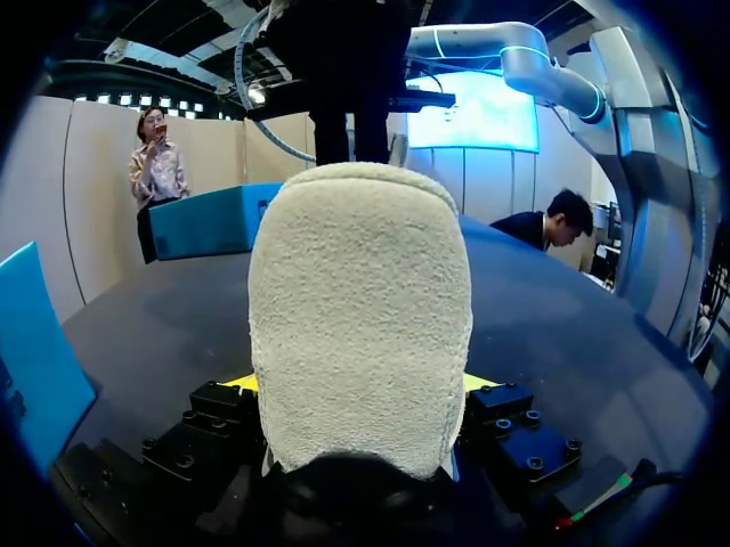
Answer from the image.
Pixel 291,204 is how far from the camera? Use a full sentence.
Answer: From the lens, pixel 291,204 is about 5.2 cm away.
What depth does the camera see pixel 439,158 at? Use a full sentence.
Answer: Seen from the camera, pixel 439,158 lies at a depth of 197.2 cm.
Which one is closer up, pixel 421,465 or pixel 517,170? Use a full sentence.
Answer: From the camera's viewpoint, the closer of pixel 421,465 and pixel 517,170 is pixel 421,465.
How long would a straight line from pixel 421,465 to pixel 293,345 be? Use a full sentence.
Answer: In the real scene, pixel 421,465 and pixel 293,345 are separated by 4.6 cm, point to point.
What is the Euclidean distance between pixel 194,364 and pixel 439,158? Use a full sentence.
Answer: The actual distance between pixel 194,364 and pixel 439,158 is close to 233.6 cm.
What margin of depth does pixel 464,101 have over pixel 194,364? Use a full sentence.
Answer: The distance from the camera to pixel 464,101 minus the distance to pixel 194,364 comes out to 113.8 cm.
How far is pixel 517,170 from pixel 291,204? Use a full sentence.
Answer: Pixel 517,170 and pixel 291,204 sit about 264.2 cm from each other.
